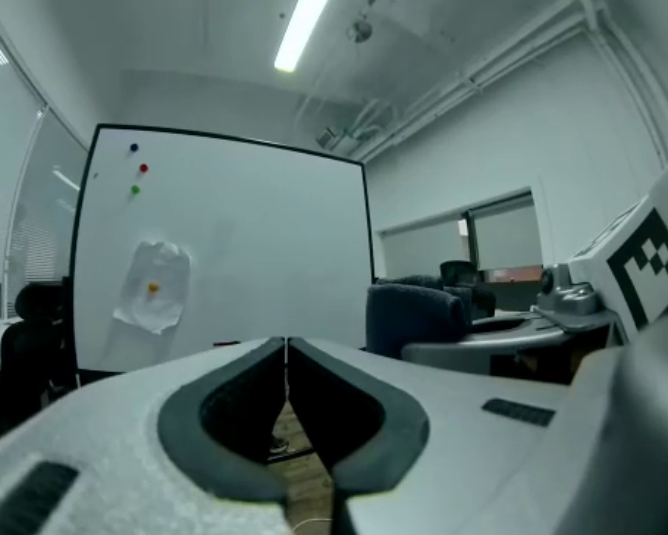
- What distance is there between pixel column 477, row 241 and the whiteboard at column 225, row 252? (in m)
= 2.57
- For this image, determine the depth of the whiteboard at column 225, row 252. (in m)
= 0.70
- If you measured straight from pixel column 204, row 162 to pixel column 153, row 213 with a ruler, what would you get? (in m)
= 0.27
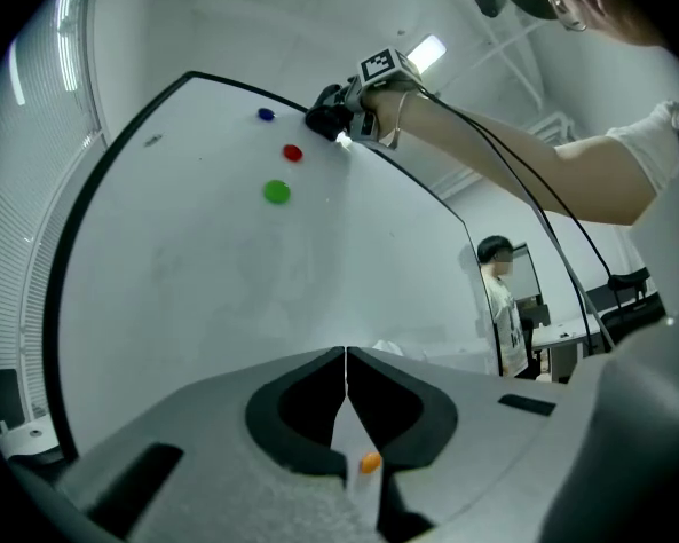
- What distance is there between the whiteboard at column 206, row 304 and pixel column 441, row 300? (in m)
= 0.40
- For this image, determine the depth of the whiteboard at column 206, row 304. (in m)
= 0.12
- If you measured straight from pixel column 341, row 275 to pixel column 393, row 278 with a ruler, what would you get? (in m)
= 0.10
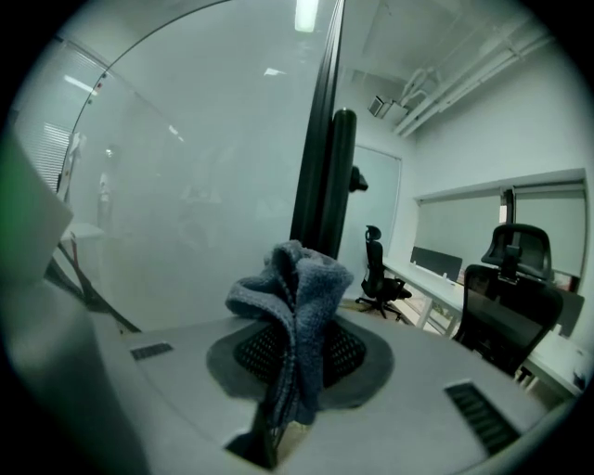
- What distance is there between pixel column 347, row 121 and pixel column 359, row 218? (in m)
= 2.09
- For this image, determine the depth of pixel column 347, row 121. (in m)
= 0.10
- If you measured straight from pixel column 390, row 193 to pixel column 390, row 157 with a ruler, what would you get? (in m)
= 0.61
